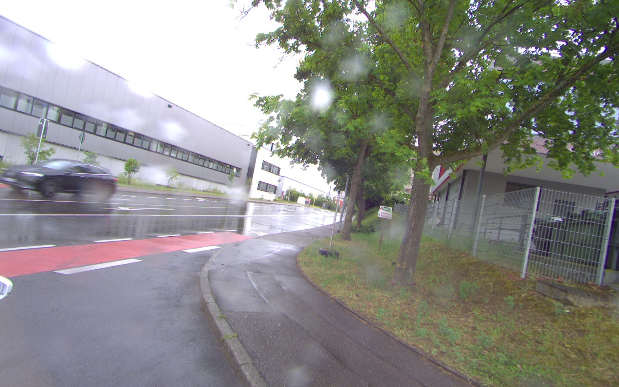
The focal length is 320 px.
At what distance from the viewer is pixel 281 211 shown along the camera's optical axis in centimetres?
3554

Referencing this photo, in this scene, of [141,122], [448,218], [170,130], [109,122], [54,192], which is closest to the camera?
[448,218]

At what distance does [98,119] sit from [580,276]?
114 feet

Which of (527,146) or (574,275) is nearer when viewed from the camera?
(574,275)

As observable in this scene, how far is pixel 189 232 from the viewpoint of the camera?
36.2 feet

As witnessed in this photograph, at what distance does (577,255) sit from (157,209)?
16270 millimetres

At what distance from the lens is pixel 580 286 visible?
16.5 ft

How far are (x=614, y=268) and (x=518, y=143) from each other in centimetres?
324

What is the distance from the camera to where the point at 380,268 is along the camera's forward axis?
27.7ft

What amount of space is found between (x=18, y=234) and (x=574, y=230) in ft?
37.6

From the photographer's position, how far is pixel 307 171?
22.9ft

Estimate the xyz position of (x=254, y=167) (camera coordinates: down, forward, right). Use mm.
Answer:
(-5928, 57283, -10189)

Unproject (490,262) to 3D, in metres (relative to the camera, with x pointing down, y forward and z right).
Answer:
(1.25, 6.89, 3.90)

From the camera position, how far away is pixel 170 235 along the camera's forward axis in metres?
9.78

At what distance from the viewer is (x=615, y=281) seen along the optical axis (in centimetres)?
499

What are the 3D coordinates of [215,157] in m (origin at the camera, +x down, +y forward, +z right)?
(-6.06, 44.69, -13.43)

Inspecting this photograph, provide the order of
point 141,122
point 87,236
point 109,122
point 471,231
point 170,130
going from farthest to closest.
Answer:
point 170,130 > point 141,122 > point 109,122 > point 471,231 > point 87,236

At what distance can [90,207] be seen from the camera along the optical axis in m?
12.1

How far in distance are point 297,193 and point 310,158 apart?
2831 inches

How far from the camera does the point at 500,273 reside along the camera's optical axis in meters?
5.93

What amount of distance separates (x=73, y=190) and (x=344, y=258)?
40.5ft

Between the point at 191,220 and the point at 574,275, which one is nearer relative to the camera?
the point at 574,275
